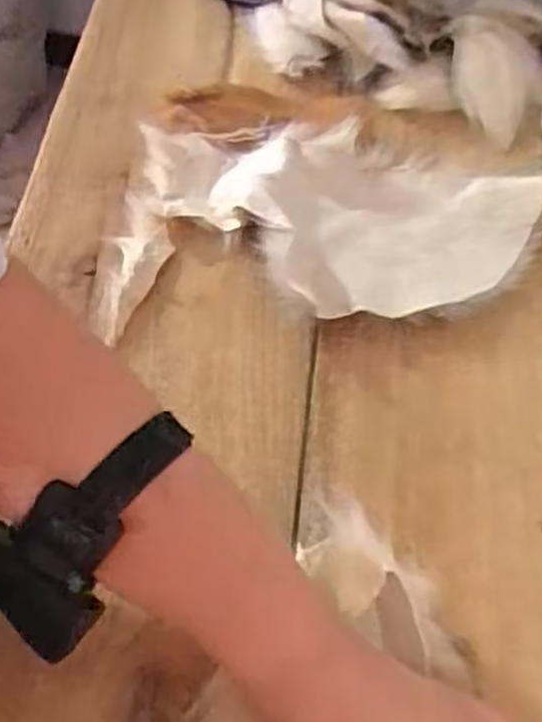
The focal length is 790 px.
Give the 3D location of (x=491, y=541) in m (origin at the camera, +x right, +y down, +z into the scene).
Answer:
(0.120, 0.099, 0.441)

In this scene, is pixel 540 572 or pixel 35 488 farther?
pixel 540 572

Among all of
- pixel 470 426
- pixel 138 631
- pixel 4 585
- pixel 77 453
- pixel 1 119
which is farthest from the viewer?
pixel 1 119

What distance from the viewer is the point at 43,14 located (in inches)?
54.43

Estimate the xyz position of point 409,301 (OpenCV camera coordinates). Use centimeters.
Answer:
(8.6, -3.7, 49.4)

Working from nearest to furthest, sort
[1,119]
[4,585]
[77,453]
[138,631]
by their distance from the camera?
[77,453], [4,585], [138,631], [1,119]

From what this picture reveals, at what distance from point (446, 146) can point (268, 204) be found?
164 millimetres

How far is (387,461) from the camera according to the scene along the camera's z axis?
0.459 m

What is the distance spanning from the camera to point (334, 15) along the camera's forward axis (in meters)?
0.576

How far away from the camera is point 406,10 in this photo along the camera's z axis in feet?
1.917

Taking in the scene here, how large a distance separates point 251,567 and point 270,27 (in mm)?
442

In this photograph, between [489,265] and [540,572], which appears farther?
[489,265]

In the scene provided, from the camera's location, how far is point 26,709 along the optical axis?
14.82 inches

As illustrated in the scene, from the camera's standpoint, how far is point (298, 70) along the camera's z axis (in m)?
0.588

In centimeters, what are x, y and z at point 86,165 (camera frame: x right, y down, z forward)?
(-13.3, -14.1, 55.6)

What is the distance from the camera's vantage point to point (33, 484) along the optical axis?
313mm

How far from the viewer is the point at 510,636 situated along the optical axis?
41.8 cm

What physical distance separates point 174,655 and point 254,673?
84mm

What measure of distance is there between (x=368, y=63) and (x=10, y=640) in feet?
1.485

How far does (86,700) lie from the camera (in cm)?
38.1

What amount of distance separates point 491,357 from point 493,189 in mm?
126

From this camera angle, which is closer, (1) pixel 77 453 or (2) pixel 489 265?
(1) pixel 77 453

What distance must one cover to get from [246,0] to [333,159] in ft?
0.606
